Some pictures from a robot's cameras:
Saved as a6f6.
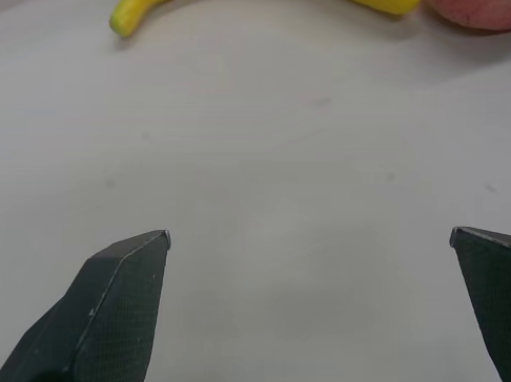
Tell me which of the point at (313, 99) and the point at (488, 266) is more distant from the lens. The point at (313, 99).
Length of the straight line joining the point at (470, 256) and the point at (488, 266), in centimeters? Around 0.7 cm.
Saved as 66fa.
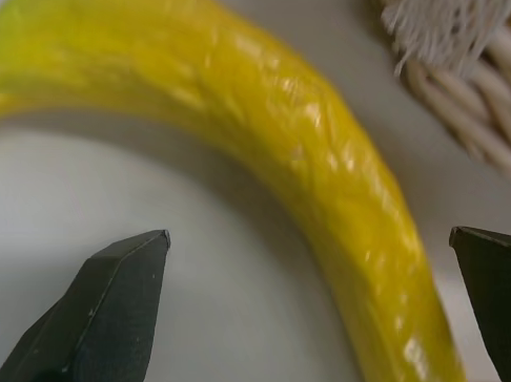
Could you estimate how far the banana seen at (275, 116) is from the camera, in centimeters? Around 8.6 cm.
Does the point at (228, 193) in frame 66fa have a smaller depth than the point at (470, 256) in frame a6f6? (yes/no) No.
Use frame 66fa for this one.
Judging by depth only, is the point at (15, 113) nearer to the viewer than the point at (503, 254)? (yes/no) No.
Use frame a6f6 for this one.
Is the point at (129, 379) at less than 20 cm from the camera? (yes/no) Yes.
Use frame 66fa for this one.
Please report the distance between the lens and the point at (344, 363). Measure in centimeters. Around 11.4 cm.
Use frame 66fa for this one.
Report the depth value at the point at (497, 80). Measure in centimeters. Around 9.2 cm.
